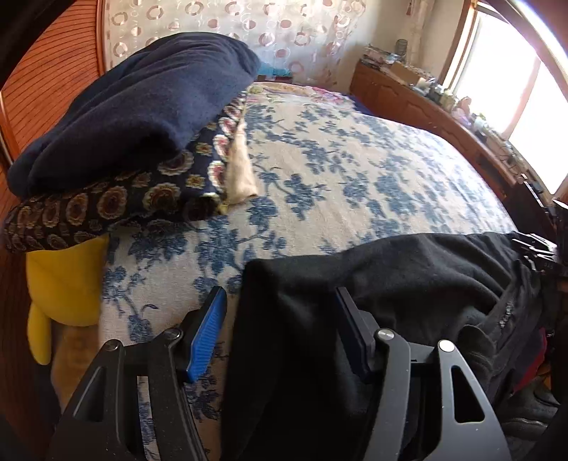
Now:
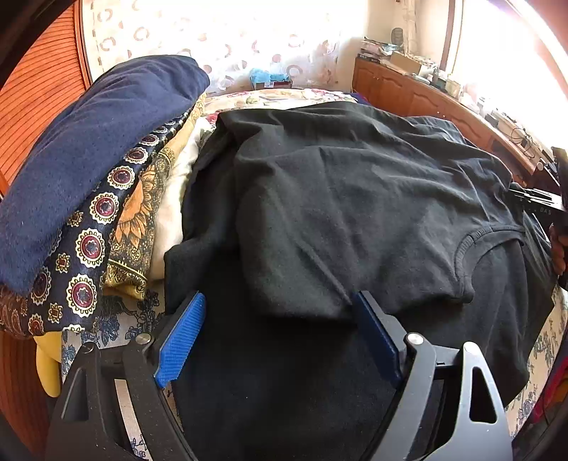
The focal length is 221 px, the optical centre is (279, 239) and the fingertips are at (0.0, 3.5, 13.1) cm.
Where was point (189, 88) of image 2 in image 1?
[251, 68]
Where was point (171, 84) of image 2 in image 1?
[238, 61]
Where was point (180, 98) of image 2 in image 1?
[247, 74]
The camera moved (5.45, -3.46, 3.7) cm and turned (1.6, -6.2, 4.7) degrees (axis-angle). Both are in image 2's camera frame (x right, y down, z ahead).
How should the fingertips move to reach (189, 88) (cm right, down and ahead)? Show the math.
In image 1: (251, 68)
Lens distortion: too large to triangulate
Estimated depth: about 14.9 cm
Right of the camera: about -8.0 cm
Down from the camera: about -13.5 cm
From the fingertips = (right, down, depth) - fingertips = (-8.0, -13.5, 14.9) - (0.0, 3.5, 13.1) = (-8.0, -17.0, 1.8) cm
Is that point where the fingertips would close? no
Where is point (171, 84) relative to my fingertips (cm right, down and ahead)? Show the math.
In image 1: (238, 61)
Lens distortion: too large to triangulate
Estimated depth: about 13.6 cm
Right of the camera: about -9.2 cm
Down from the camera: about -13.3 cm
From the fingertips = (right, down, depth) - fingertips = (-9.2, -13.3, 13.6) - (0.0, 3.5, 13.1) = (-9.2, -16.8, 0.5) cm
Is that point where the fingertips would close? no
